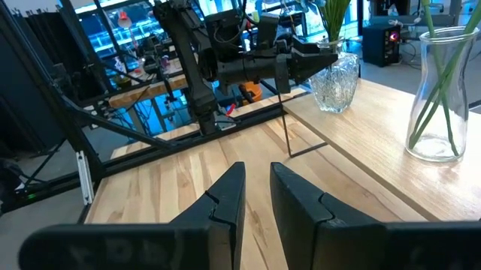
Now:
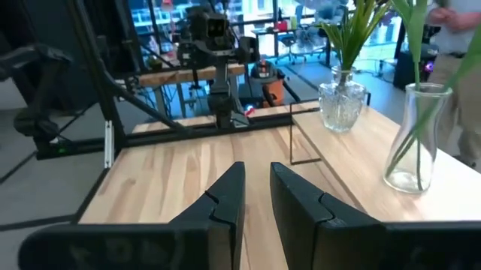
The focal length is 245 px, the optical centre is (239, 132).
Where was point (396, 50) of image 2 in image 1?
[358, 27]
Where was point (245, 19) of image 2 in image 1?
hidden
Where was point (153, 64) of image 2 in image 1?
[121, 83]
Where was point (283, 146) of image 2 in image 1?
[277, 140]
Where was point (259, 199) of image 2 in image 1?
[266, 203]
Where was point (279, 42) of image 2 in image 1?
[246, 40]
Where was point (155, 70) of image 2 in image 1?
[124, 89]
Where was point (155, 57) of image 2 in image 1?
[122, 76]
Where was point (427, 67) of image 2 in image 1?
[391, 37]
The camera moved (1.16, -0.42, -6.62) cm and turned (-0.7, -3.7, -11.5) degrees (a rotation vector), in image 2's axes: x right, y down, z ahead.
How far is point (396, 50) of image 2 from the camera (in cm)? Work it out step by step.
Match in image 1: (358, 27)
Lens distortion: small
Corrected for the turn = (358, 27) rotated by (0.7, 3.7, 11.5) degrees = (399, 48)
Parallax in x = 399 - 396 = 3 px, too small to triangulate
Estimated depth ~ 411.6 cm
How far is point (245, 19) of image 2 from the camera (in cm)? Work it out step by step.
Match in image 1: hidden, so can't triangulate
Estimated depth ~ 440.7 cm
